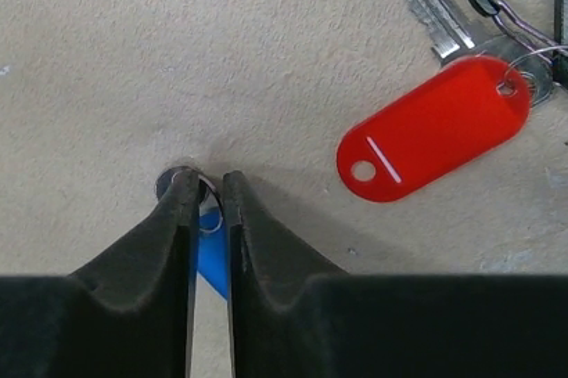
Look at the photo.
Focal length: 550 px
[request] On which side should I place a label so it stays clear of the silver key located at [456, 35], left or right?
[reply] left
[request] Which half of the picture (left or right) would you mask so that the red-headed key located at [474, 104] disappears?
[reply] right
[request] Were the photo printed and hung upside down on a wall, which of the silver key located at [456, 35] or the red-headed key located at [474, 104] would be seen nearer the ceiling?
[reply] the red-headed key
